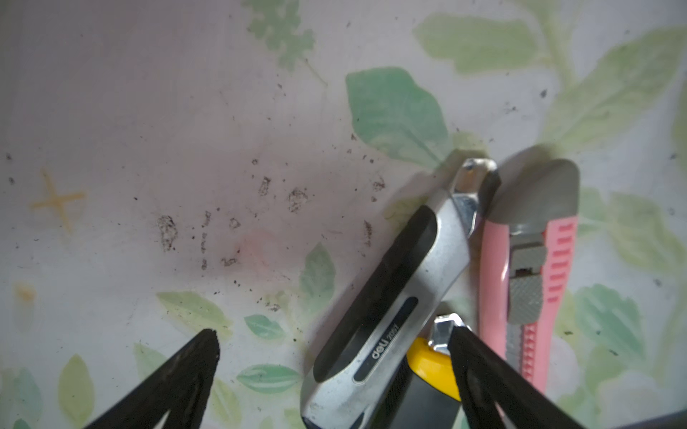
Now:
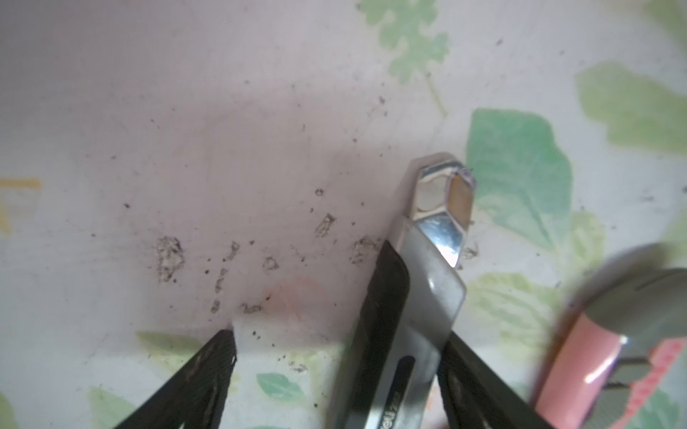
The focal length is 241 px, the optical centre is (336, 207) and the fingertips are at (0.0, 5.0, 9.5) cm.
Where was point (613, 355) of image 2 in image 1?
[508, 245]
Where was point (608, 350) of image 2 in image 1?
[506, 243]
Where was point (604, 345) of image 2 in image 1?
[503, 241]
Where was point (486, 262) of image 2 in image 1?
[393, 191]
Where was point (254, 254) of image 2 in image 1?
[221, 217]
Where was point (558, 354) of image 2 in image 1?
[479, 262]
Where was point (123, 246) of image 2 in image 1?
[138, 228]
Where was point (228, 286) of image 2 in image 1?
[210, 246]
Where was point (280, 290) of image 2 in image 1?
[245, 243]
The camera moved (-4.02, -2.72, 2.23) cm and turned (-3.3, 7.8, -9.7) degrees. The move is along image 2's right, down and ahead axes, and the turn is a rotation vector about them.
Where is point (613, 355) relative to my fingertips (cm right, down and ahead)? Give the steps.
In image 1: (508, 245)
Lens distortion: small
Without the rotation = (508, 245) rotated by (3.3, -7.8, 9.7) degrees = (455, 252)
Parallax in x = 455 - 613 = -158 px
Pixels from centre = 455 - 336 = 119 px
Depth = (focal length · move right - pixels from centre · move ahead) / parallax = (241 · (-4.02) - 119 · 2.23) / (-158) = (-968.82 - 265.37) / (-158) = -1234.19 / (-158) = 7.8 cm
Right of the camera ≈ 9.0 cm
Down from the camera ≈ 4.5 cm
From the fingertips = (right, down, depth) - fingertips = (9.0, 4.5, 7.8) - (0.0, 5.0, 9.5) = (9.0, -0.5, -1.7) cm
Would the fingertips close on that exact spot? no
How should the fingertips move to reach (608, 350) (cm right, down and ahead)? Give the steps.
In image 1: (506, 243)
Lens distortion: small
Without the rotation = (506, 243) rotated by (3.3, -7.8, 9.7) degrees = (453, 250)
Parallax in x = 453 - 608 = -155 px
Pixels from centre = 453 - 336 = 117 px
Depth = (focal length · move right - pixels from centre · move ahead) / parallax = (241 · (-4.02) - 117 · 2.23) / (-155) = (-968.82 - 260.91) / (-155) = -1229.73 / (-155) = 7.9 cm
Right of the camera ≈ 9.0 cm
Down from the camera ≈ 4.4 cm
From the fingertips = (right, down, depth) - fingertips = (9.0, 4.4, 7.9) - (0.0, 5.0, 9.5) = (9.0, -0.6, -1.6) cm
Would the fingertips close on that exact spot? no
